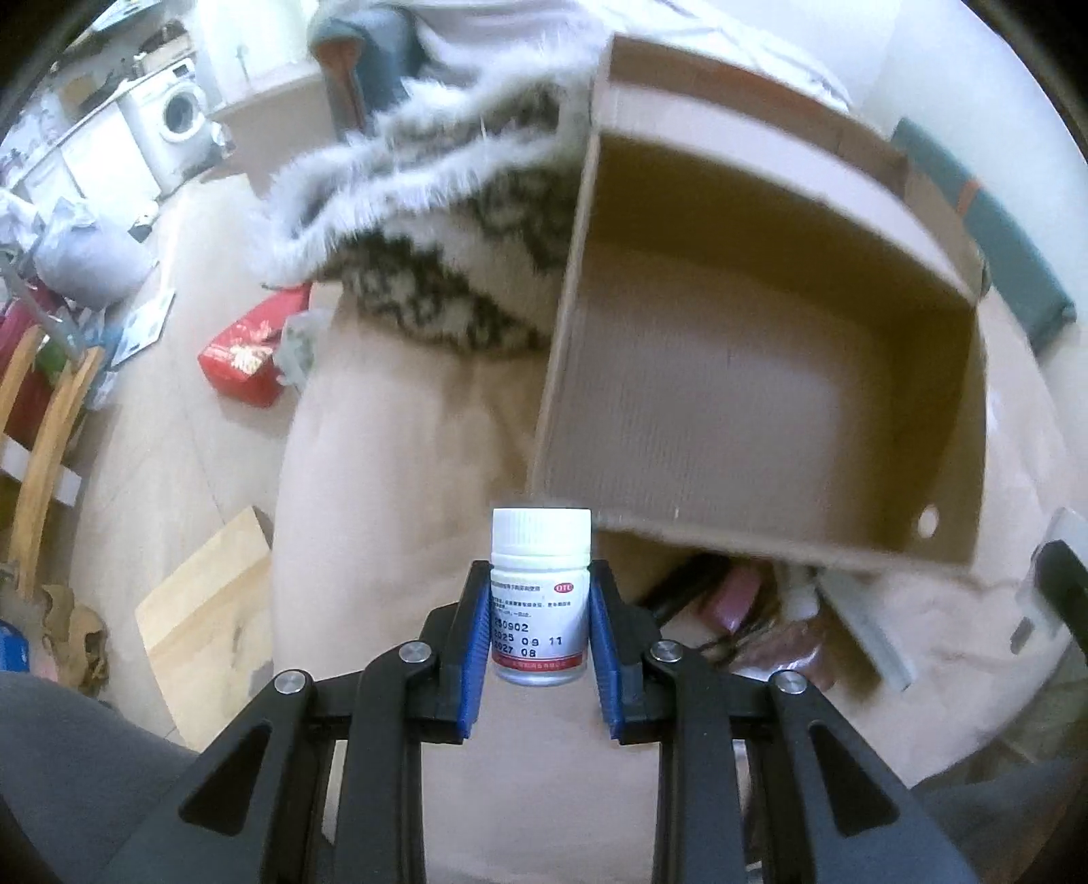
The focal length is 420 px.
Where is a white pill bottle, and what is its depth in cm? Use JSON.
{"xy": [538, 547], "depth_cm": 10.4}
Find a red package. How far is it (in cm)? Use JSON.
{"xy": [236, 363], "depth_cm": 67.1}
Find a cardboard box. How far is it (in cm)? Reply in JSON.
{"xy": [768, 366], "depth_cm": 23.7}
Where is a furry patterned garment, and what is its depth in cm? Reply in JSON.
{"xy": [443, 216], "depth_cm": 20.2}
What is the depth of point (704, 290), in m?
0.239
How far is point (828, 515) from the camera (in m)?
0.228
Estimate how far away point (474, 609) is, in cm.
9.5
